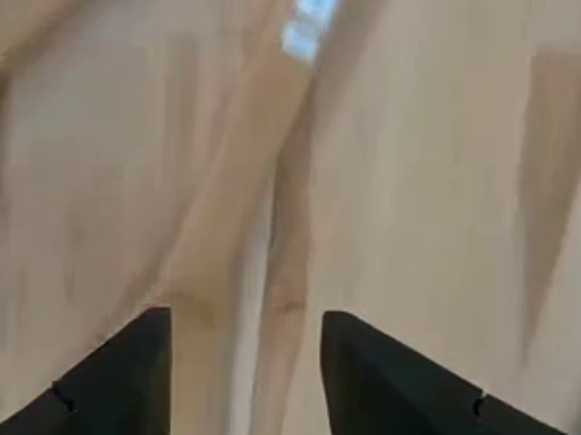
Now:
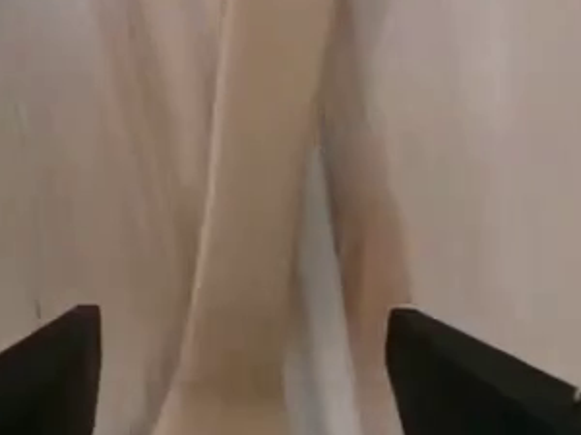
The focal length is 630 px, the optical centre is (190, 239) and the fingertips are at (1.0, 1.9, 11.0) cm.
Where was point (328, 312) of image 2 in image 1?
[255, 275]
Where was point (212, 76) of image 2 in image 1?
[223, 115]
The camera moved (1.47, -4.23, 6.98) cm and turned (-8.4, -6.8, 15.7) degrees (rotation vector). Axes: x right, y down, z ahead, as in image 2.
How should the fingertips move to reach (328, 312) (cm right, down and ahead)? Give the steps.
In image 1: (255, 275)
Lens distortion: small
Corrected for the turn = (255, 275) rotated by (8.4, 6.8, -15.7) degrees = (326, 153)
Shift in y = 153 - 312 = -159 px
Pixels from centre = 153 - 239 = -86 px
Depth = (focal length × move down - pixels from centre × move ahead) / shift = (630 × (-4.23) - (-86) × 6.98) / (-159) = (-2664.9 - (-600.28)) / (-159) = -2064.62 / (-159) = 13.0 cm
Right of the camera = (x - centre x) × depth / focal length = (328 - 190) × 13.0 / 630 = 2.8 cm
Down from the camera = (y - centre y) × depth / focal length = (312 - 239) × 13.0 / 630 = 1.5 cm
From the fingertips = (right, down, depth) - fingertips = (2.8, 1.5, 13.0) - (1.0, 1.9, 11.0) = (1.8, -0.4, 2.0) cm
Is that point where the fingertips would close? no
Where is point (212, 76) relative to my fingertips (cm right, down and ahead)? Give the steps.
In image 1: (223, 115)
Lens distortion: small
Corrected for the turn = (223, 115) rotated by (8.4, 6.8, -15.7) degrees = (251, 0)
Shift in y = 0 - 76 = -76 px
Pixels from centre = 0 - 239 = -239 px
Depth = (focal length × move down - pixels from centre × move ahead) / shift = (630 × (-4.23) - (-239) × 6.98) / (-76) = (-2664.9 - (-1668.22)) / (-76) = -996.68 / (-76) = 13.1 cm
Right of the camera = (x - centre x) × depth / focal length = (212 - 190) × 13.1 / 630 = 0.5 cm
Down from the camera = (y - centre y) × depth / focal length = (76 - 239) × 13.1 / 630 = -3.4 cm
From the fingertips = (right, down, depth) - fingertips = (0.5, -3.4, 13.1) - (1.0, 1.9, 11.0) = (-0.5, -5.3, 2.1) cm
Is that point where the fingertips would close? no
